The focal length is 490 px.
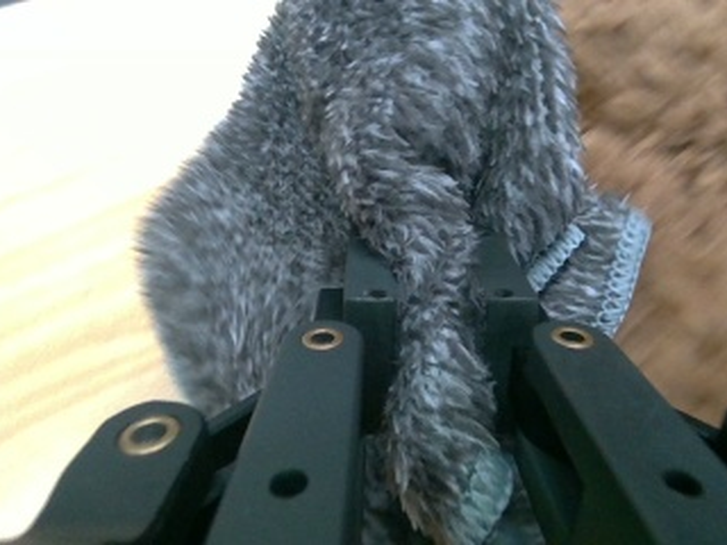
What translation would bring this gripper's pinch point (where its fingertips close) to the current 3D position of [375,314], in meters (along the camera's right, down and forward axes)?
(-0.008, 0.012, -0.024)

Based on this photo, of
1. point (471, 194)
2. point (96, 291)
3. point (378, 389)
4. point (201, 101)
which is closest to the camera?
point (378, 389)

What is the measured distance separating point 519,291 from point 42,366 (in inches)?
8.06

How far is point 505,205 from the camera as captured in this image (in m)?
0.105

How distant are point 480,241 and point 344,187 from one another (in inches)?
1.17

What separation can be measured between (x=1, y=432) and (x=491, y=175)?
0.678 ft

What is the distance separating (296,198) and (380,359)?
5.1 cm

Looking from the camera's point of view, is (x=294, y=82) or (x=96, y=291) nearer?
(x=294, y=82)

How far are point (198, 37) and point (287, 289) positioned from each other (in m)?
0.266

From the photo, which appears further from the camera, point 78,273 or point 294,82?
point 78,273

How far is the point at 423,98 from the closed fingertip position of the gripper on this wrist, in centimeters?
3.2

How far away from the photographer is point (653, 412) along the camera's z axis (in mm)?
58

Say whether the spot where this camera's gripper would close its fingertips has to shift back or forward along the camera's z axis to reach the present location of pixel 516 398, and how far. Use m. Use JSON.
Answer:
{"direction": "back", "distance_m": 0.026}

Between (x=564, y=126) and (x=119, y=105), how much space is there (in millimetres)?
262

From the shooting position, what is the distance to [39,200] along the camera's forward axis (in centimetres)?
25.1

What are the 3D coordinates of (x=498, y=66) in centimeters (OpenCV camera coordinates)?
(2.9, -4.5, 10.5)

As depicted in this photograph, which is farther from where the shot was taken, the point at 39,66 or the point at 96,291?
the point at 39,66

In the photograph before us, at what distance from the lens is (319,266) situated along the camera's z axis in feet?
0.365

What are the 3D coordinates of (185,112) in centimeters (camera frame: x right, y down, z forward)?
(-9.9, -8.9, 27.9)

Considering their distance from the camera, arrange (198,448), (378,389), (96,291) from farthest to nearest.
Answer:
(96,291) → (378,389) → (198,448)

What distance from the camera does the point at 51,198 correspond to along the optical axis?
252 millimetres

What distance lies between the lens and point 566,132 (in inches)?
4.05

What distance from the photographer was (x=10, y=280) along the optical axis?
229 mm

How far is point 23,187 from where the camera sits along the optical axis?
0.256 metres

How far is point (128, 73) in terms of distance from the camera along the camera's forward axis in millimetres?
297

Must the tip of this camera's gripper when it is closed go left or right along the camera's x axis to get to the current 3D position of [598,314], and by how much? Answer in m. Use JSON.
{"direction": "right", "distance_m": 0.040}

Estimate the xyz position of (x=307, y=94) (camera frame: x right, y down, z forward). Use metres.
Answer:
(-0.013, -0.042, 0.118)
